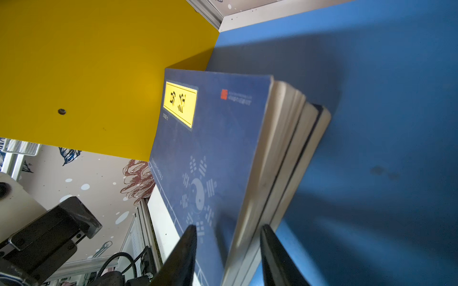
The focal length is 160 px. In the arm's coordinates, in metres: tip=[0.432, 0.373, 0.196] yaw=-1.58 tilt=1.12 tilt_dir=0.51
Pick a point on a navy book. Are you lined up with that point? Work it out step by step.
Navy book: pixel (213, 104)
Where the gripper would land, going straight down: (226, 232)
Offset right in the picture ≈ 0.008 m, after correcting for the viewing angle (in raw pixels, the point is left of the landing spot)
Offset up in the picture ≈ 0.071 m
Picture right, in the arm's axes = (cos(yaw), sin(yaw)) = (cos(-1.58), sin(-1.58)) = (-0.009, -1.000)
Picture up, in the arm's axes = (-sin(yaw), cos(yaw)) = (1.000, -0.009)
Move = offset right × picture right + offset up × picture up = 0.008 × (-0.009, -1.000) + 0.071 × (1.000, -0.009) = (0.071, -0.009) m
Goal = tip + move = (0.432, 0.373) + (0.071, -0.009) = (0.503, 0.364) m
Length of the move = √(0.071² + (-0.009)²) = 0.072 m
Lined up (within 0.02 m)? 0.072 ≥ 0.02, so no
